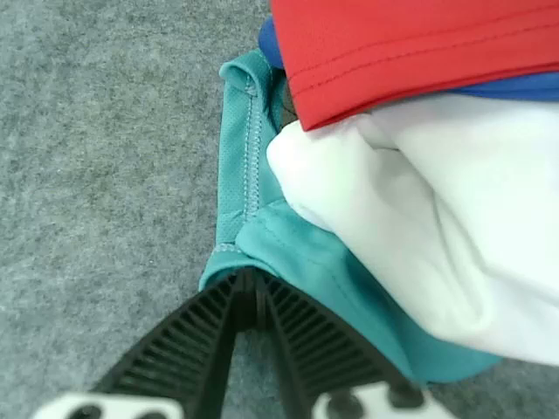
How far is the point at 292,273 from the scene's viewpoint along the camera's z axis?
0.415ft

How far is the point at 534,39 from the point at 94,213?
156 millimetres

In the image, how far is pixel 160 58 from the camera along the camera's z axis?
0.181m

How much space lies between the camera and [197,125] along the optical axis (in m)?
0.173

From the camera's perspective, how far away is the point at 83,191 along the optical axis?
16.1 cm

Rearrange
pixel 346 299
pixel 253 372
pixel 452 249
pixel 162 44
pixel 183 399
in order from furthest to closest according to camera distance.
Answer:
1. pixel 162 44
2. pixel 253 372
3. pixel 346 299
4. pixel 452 249
5. pixel 183 399

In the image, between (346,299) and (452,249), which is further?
(346,299)

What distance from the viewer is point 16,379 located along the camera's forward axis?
0.454 ft

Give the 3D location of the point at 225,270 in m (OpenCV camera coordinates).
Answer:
(-0.018, 0.021, 0.135)

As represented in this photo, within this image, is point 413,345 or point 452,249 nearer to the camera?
point 452,249

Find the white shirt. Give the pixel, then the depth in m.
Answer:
(437, 227), 0.107 m

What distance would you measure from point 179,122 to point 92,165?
0.040 m

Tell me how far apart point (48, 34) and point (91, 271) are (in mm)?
112

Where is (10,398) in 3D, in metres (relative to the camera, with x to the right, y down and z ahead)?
(-0.094, 0.066, 0.136)

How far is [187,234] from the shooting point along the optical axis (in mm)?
159

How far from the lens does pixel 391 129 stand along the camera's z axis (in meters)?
0.108

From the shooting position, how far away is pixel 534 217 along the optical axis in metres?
0.091

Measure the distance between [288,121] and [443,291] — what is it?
0.099m

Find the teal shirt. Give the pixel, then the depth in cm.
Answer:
(254, 201), 15.4 cm
